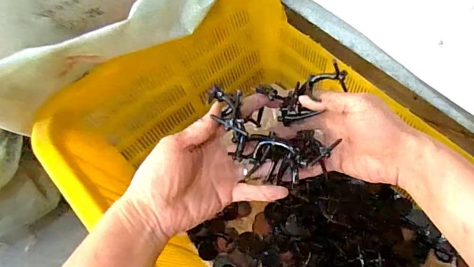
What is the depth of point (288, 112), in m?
0.312
